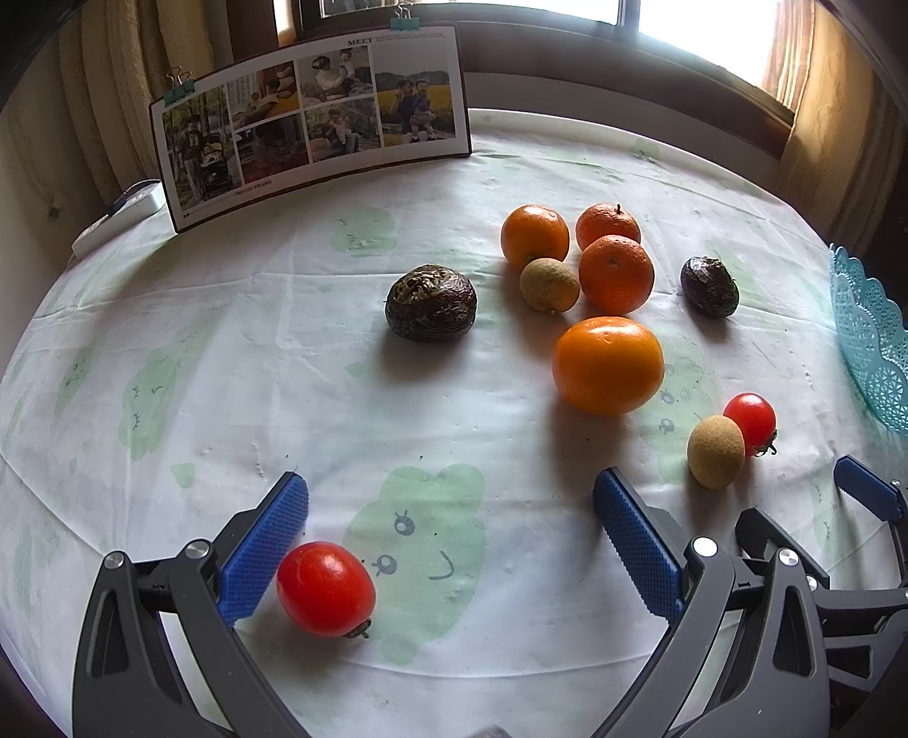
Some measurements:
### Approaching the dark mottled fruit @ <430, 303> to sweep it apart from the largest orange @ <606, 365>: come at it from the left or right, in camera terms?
right

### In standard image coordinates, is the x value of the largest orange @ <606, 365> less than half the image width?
no

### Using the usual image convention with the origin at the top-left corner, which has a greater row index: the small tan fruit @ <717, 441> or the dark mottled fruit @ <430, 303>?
the small tan fruit

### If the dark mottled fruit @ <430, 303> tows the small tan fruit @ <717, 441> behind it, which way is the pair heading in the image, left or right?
left

